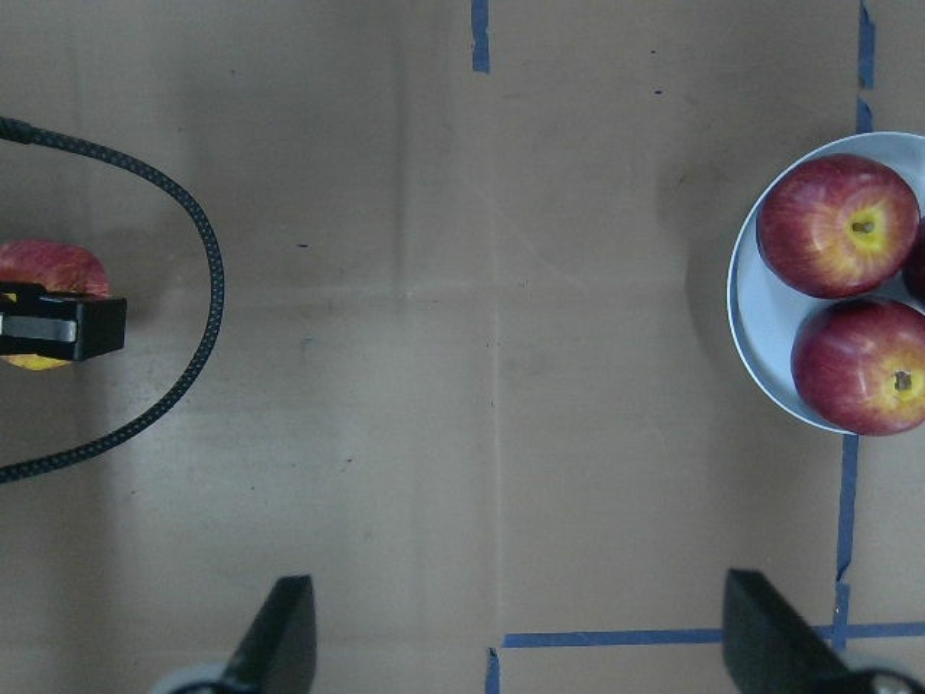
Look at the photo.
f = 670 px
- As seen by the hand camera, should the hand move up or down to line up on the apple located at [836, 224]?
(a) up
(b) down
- (a)
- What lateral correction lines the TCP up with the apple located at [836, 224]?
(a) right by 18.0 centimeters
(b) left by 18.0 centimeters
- (a)
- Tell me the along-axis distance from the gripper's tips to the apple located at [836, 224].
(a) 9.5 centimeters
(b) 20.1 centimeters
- (b)
